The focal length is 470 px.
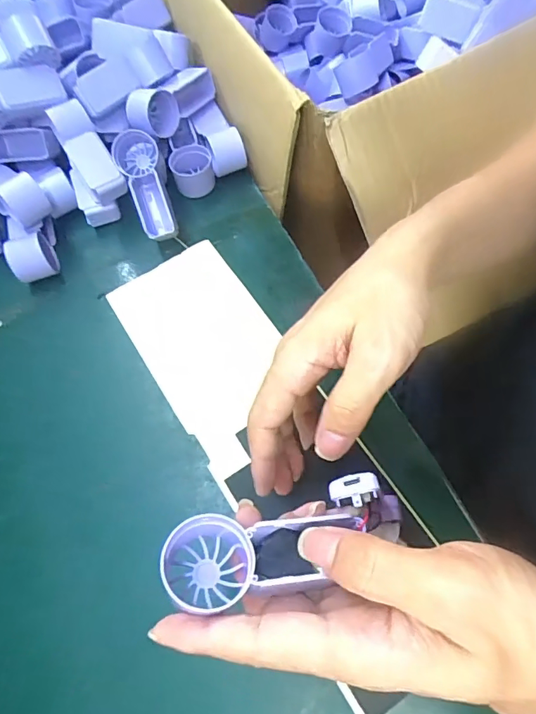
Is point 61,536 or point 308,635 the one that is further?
point 61,536

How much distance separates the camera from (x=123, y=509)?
348 mm

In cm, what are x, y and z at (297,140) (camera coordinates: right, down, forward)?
(2.5, -18.1, 39.3)

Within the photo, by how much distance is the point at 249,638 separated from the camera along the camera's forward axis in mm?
185

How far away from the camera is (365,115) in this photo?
1.154ft

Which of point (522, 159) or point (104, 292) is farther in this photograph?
point (104, 292)

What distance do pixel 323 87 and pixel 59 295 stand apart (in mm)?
387

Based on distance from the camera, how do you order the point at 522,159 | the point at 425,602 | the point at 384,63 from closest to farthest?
1. the point at 425,602
2. the point at 522,159
3. the point at 384,63

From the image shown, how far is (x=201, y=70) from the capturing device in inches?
18.05

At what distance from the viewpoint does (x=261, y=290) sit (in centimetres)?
41.8

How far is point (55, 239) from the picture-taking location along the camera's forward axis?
0.45 metres

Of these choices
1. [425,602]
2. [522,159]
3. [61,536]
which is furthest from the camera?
[61,536]

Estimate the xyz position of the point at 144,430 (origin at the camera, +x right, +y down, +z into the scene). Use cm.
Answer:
(-9.8, 5.8, 37.3)

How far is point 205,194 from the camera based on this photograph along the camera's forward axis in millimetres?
464

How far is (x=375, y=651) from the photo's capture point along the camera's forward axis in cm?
17.6

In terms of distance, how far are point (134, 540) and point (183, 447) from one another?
7.4 cm

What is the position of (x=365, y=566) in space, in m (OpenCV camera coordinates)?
(0.038, 0.081, 0.184)

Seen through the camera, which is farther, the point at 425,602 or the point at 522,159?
the point at 522,159

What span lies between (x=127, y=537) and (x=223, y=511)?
7.2 centimetres

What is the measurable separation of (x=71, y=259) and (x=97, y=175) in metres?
0.08

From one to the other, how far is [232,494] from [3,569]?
0.566ft

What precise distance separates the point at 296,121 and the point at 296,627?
0.35 metres

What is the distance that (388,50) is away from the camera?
51.1cm
